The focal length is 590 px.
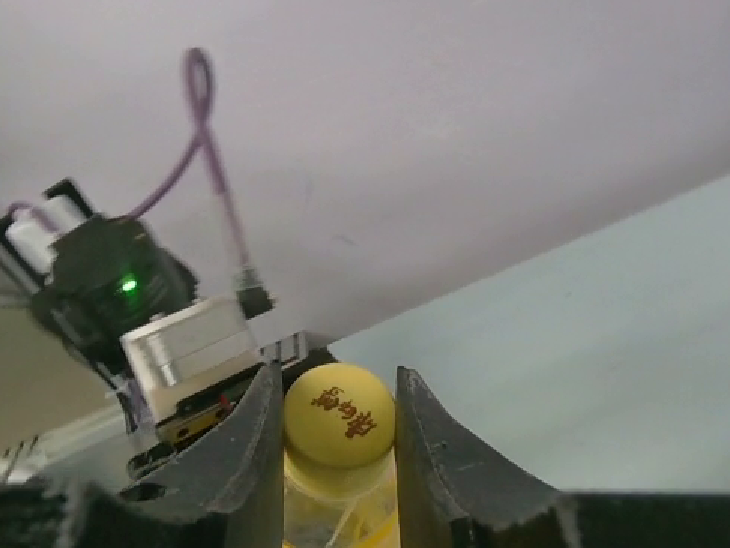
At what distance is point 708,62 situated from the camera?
0.796 meters

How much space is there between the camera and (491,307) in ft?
2.592

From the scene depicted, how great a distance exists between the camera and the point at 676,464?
0.511 m

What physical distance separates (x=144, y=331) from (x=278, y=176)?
0.575 metres

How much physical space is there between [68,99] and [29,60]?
5.6 cm

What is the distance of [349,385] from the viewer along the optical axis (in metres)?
0.131

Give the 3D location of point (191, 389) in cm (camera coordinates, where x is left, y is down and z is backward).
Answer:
(7.8, 5.2, -25.9)

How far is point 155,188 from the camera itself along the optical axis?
30.66 inches

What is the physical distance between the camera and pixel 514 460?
0.581m

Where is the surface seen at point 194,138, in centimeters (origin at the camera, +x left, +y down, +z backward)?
(21.8, -17.2, -75.5)

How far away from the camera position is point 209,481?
0.076m

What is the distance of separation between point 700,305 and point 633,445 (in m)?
0.201

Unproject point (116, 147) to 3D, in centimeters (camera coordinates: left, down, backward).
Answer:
(31.6, -16.0, -74.7)

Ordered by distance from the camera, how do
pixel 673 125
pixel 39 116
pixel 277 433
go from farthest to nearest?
pixel 673 125 → pixel 39 116 → pixel 277 433

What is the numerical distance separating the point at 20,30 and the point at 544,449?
0.732 m

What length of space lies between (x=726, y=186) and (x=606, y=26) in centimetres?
26.7

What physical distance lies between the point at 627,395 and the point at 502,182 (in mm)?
364

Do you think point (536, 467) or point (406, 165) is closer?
point (536, 467)

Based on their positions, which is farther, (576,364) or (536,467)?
(576,364)

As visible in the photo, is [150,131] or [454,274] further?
[454,274]

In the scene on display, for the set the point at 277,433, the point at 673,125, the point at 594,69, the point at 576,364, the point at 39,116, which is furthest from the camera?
the point at 673,125

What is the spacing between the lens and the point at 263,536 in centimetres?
8.3

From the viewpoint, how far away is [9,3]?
65.4cm
